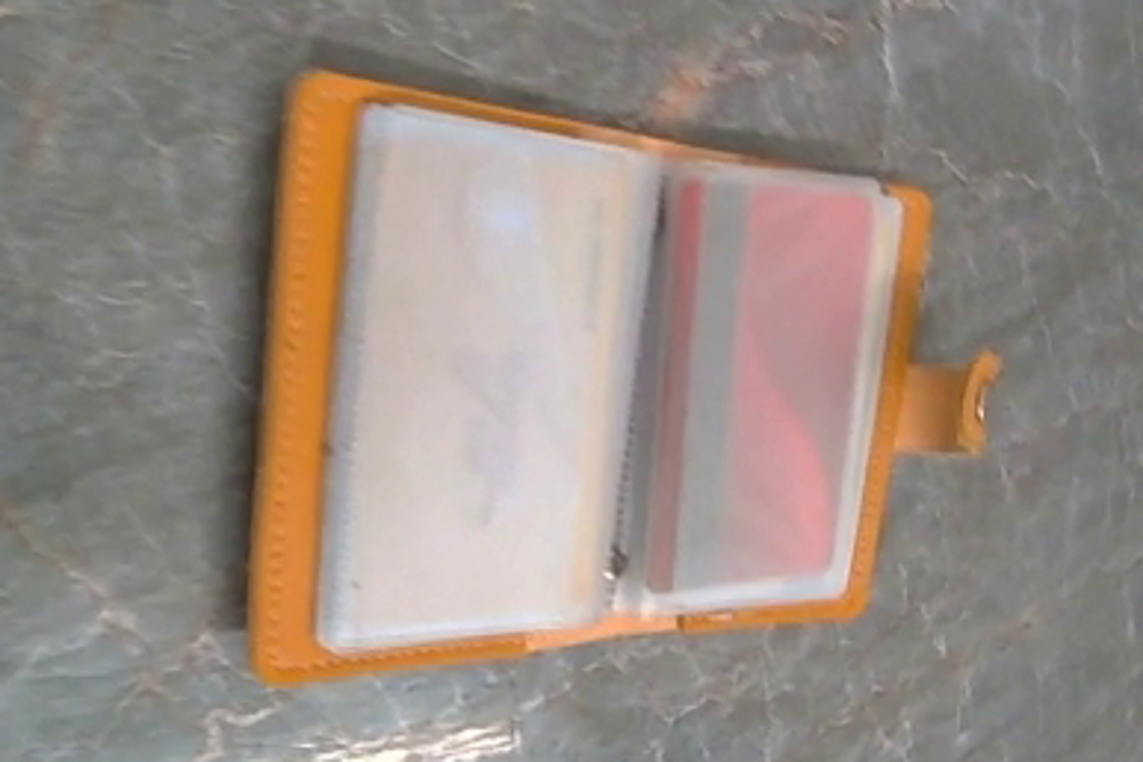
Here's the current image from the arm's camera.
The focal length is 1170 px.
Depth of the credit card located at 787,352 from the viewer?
~25.1 centimetres

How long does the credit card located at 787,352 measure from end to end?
~9.3 centimetres

